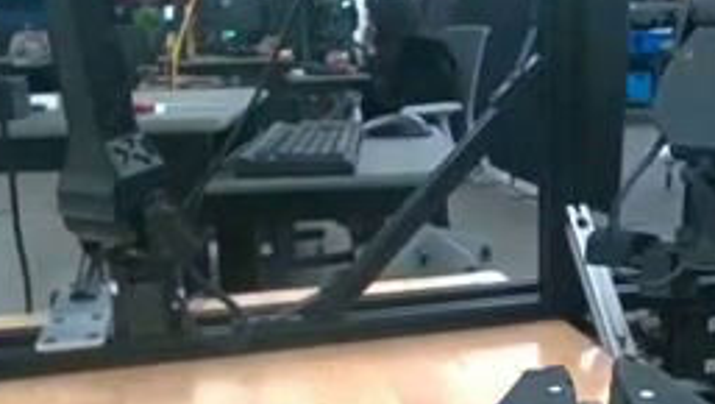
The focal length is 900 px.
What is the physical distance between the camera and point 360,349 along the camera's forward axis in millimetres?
768

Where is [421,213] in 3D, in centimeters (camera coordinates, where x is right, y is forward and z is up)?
(5.8, 79.2, -1.0)

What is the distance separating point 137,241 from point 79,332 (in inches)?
3.46

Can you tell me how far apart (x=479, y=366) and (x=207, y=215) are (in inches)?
23.73

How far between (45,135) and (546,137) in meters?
0.73

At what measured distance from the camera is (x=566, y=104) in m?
0.80

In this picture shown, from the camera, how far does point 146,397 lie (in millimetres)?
692

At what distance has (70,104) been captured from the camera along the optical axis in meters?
0.72

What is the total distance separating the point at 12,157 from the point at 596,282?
0.80 meters

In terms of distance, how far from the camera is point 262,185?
122.5 centimetres

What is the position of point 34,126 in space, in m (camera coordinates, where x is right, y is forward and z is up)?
(-0.420, 1.277, 0.098)

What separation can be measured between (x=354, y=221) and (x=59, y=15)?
1.984ft

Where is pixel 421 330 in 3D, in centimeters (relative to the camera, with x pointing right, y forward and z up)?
(5.9, 80.2, -11.4)

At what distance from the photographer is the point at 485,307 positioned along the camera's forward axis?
2.682ft

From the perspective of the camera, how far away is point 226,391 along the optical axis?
0.69 m

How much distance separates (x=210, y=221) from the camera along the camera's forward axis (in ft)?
4.06

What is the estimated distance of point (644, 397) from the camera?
3.48 inches

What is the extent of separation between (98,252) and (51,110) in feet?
2.04
